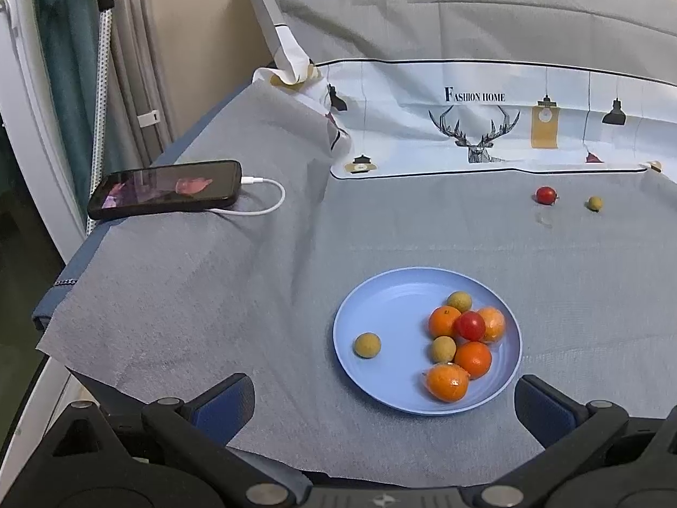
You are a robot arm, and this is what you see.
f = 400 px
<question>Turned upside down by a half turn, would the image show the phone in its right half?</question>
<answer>yes</answer>
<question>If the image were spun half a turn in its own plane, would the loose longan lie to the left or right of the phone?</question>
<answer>left</answer>
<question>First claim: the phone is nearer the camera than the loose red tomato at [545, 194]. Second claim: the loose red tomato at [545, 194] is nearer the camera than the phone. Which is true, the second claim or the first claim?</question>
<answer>the first claim</answer>
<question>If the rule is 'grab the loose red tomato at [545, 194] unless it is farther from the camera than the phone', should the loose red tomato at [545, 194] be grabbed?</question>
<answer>no</answer>
